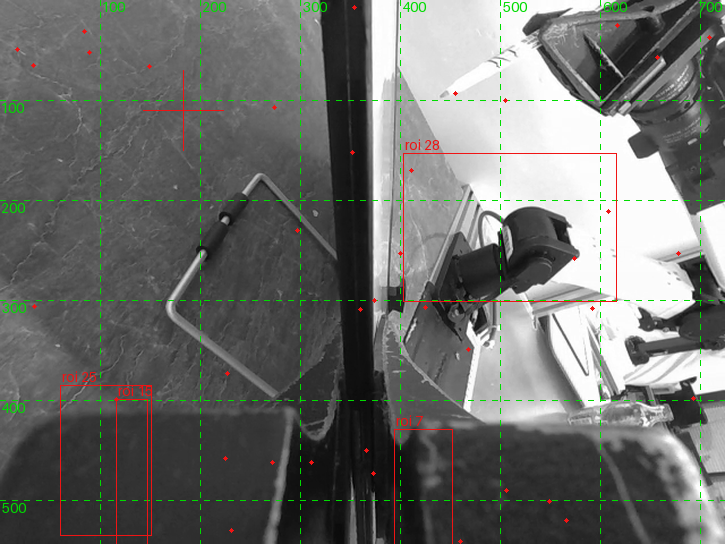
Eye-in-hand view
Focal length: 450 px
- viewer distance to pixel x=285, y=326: 0.305 m
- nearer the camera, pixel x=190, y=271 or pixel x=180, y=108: pixel x=190, y=271
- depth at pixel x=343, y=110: 0.061 m
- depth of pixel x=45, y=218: 0.199 m
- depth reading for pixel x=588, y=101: 0.346 m
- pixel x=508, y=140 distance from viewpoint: 0.775 m
